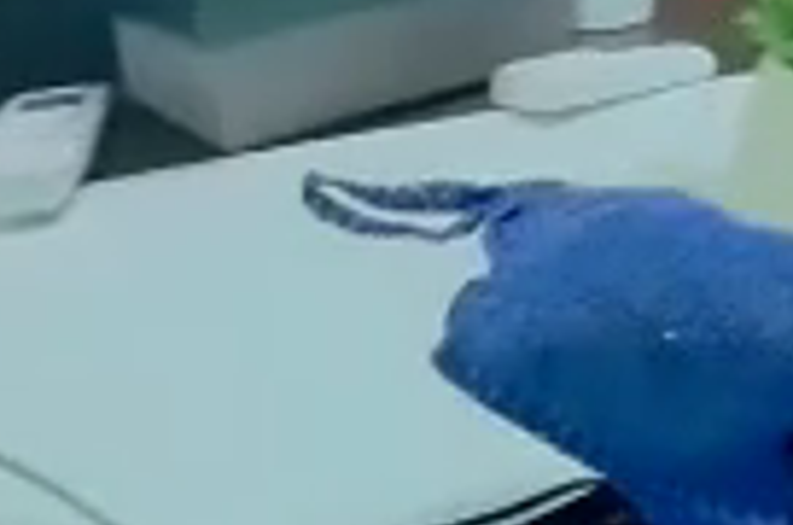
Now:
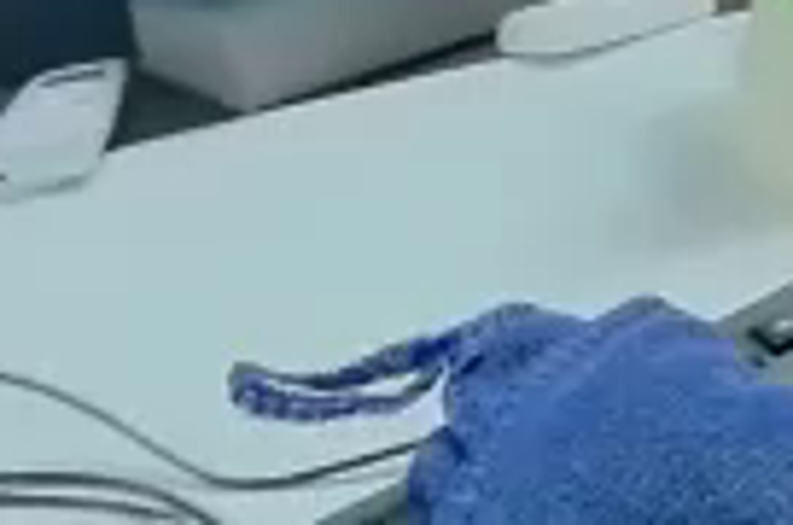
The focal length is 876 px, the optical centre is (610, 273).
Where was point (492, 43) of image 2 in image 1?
[484, 94]
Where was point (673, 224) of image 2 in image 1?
hidden
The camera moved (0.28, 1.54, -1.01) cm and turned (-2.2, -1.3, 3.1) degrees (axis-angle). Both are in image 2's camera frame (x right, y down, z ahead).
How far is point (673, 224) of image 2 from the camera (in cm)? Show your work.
In image 1: hidden, so can't triangulate
Depth by eye ≈ 31.4 cm
